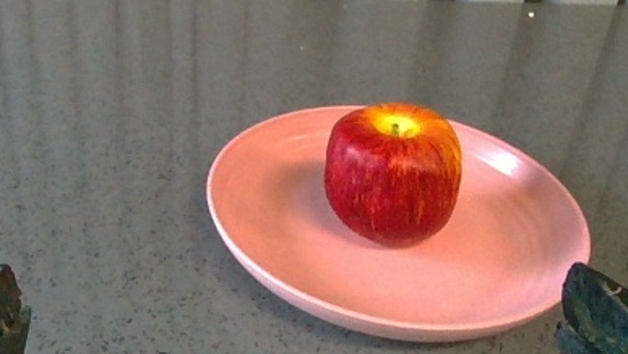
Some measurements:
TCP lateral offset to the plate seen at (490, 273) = right: 13 cm
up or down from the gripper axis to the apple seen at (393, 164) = down
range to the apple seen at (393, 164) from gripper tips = 21 cm
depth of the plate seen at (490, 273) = 32 cm
